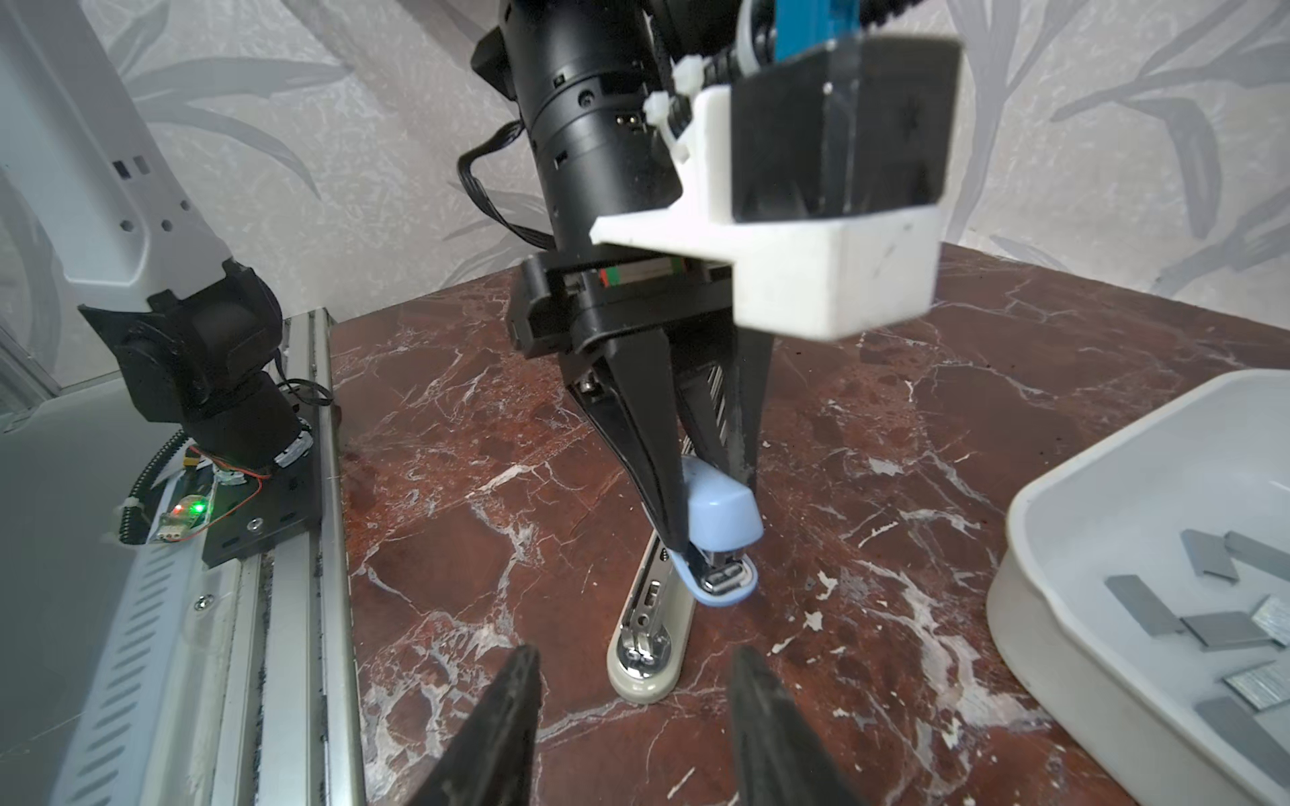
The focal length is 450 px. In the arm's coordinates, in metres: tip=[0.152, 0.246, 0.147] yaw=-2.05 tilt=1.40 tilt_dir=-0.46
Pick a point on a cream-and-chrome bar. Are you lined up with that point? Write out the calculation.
Cream-and-chrome bar: at (646, 649)
Where the gripper would land if lowered straight down: below the image
Gap right in the image: about -0.005 m
Gap up in the image: about 0.065 m
Image right, in the arm's axes = (cos(yaw), sin(yaw)) = (cos(-2.05), sin(-2.05)) = (-0.461, -0.887)
Image up, in the arm's axes = (-sin(yaw), cos(yaw)) = (0.887, -0.461)
Move = gap right * image right + gap up * image up = -0.005 * (-0.461, -0.887) + 0.065 * (0.887, -0.461) = (0.060, -0.026) m
New position = tip + move = (0.152, 0.246) + (0.060, -0.026) = (0.212, 0.220) m
Length of the move = sqrt(0.060^2 + (-0.026)^2) = 0.065 m
Lined up (within 0.02 m)? 0.065 >= 0.02, so no
